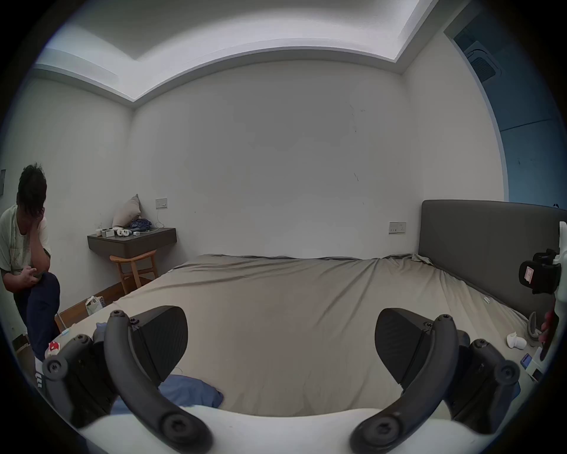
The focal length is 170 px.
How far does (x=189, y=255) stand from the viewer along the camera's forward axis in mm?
1436

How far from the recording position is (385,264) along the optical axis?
43.71 inches

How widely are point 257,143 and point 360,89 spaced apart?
1069 mm

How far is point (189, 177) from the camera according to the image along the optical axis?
4.355ft

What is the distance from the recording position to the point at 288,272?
1060 millimetres

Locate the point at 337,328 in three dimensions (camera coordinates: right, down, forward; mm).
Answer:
(193, 364, 519)

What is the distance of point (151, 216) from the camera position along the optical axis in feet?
4.692

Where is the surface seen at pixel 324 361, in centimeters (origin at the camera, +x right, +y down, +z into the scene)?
(11.9, 38.5, 37.6)

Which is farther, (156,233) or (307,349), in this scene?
(156,233)

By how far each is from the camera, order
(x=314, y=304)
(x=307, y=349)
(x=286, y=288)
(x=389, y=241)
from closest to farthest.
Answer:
(x=307, y=349) → (x=314, y=304) → (x=286, y=288) → (x=389, y=241)

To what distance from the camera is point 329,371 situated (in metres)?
0.335

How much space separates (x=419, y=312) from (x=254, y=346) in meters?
0.676

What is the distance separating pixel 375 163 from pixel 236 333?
4.709ft

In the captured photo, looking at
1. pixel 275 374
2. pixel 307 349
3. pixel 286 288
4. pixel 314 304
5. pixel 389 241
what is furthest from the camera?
pixel 389 241

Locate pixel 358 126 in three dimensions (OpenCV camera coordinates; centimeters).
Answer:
(60.9, -82.7, 113.2)

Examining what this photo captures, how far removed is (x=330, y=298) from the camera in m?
0.733

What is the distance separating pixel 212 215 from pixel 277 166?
680 millimetres

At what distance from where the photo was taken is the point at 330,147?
3.891 feet

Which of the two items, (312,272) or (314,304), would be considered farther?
(312,272)

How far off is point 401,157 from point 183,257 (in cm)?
220.0

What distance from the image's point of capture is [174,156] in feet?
4.298

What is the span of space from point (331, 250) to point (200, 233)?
1138 mm

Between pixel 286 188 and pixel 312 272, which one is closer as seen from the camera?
pixel 312 272
